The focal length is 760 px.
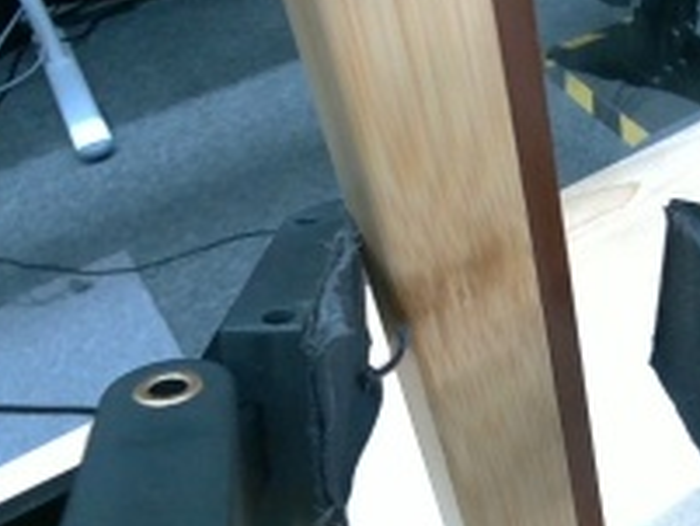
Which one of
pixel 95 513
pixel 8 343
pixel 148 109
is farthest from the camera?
pixel 148 109

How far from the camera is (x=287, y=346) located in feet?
0.27

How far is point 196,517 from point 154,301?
4.118 feet

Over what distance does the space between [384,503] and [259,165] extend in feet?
4.15

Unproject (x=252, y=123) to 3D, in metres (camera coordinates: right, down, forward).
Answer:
(-0.190, -0.282, 1.589)

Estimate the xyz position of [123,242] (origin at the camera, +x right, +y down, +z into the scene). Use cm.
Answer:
(-38.5, -3.5, 138.5)

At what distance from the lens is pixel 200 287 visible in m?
1.29

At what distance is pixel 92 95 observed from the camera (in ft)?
5.66

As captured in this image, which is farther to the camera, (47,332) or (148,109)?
(148,109)

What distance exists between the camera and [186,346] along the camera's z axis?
3.942ft

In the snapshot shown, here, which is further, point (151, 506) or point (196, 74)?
point (196, 74)

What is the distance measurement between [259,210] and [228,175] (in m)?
0.12

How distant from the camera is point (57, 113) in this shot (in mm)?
1689

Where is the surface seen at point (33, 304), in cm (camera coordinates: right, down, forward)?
(-50.3, 6.9, 130.5)

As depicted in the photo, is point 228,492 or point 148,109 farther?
point 148,109

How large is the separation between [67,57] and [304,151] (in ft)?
2.01

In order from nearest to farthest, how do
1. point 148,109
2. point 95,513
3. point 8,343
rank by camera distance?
point 95,513
point 8,343
point 148,109

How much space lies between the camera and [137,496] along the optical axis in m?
0.06

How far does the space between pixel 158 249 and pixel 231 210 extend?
0.14 metres

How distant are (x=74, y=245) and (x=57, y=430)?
382 mm

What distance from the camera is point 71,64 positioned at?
173.4 cm

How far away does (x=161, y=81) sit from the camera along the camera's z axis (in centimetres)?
173.4

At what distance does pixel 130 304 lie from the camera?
50.31 inches
